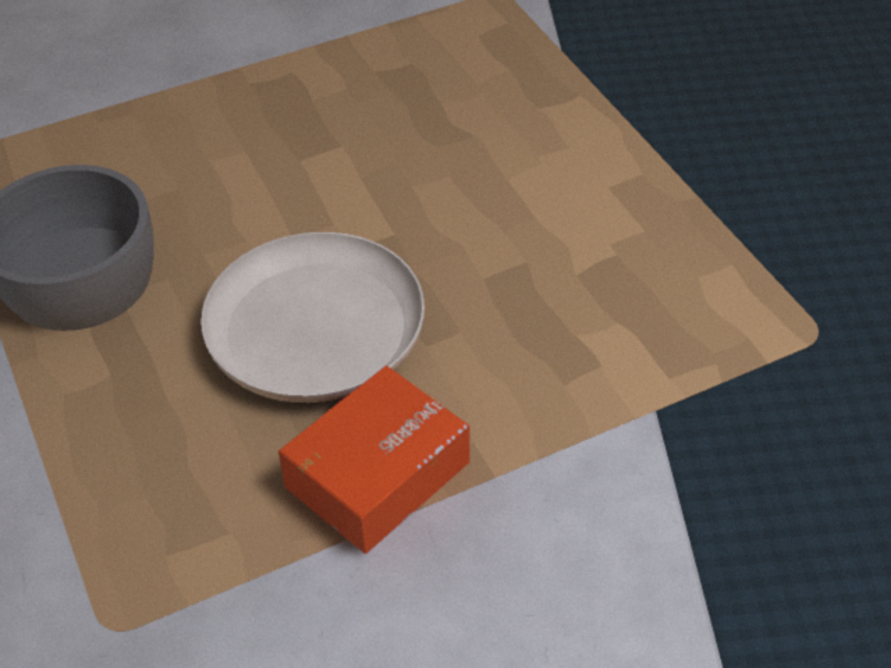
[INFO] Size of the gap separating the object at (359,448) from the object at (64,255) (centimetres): 13.8
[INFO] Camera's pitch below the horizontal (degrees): 48
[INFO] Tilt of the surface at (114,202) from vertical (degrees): 6
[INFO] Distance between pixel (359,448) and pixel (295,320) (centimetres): 11.0
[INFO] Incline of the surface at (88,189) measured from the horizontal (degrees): 86
